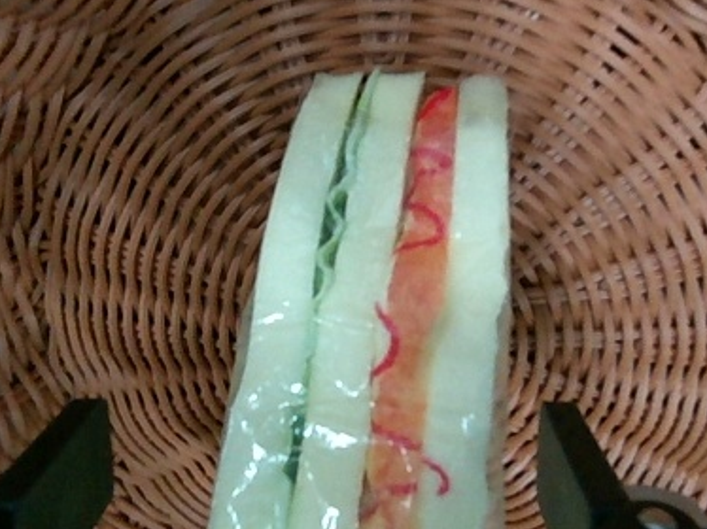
the sandwich at pixel 371,358 sideways distance from gripper = 0.9 cm to the right
the sandwich at pixel 371,358 vertical offset from gripper line, end-effector frame = 2.2 cm up
